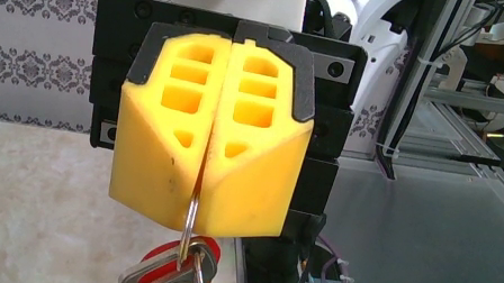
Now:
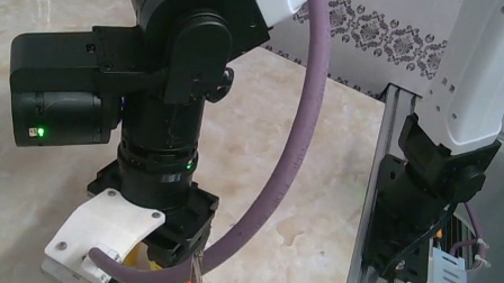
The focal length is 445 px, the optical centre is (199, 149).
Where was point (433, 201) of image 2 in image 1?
[292, 246]
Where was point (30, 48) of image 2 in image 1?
moved
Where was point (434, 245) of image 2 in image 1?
[306, 280]
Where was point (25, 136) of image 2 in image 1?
moved
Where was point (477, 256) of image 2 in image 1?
[342, 276]
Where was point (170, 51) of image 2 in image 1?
moved
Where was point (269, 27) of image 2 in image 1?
moved
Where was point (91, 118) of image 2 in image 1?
moved
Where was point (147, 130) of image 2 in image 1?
moved
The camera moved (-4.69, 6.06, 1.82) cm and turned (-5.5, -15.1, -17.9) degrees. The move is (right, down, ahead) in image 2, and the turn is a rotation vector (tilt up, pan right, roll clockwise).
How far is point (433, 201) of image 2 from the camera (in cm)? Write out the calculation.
In image 1: (292, 246)
Lens distortion: small
Corrected for the turn = (292, 246) rotated by (5.5, 15.1, 17.9) degrees = (388, 253)
Shift in y = 253 − 201 = 52 px
Pixels from centre = 253 − 149 = 104 px
Depth = (focal length × move down − pixels from centre × move ahead) ÷ shift = (445 × 6.06 − 104 × 1.82) ÷ 52 = (2696.7 − 189.28) ÷ 52 = 2507.42 ÷ 52 = 48.2 cm
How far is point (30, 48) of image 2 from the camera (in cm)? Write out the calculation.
In image 1: it moved, so can't triangulate
Depth by eye ≈ 25.8 cm
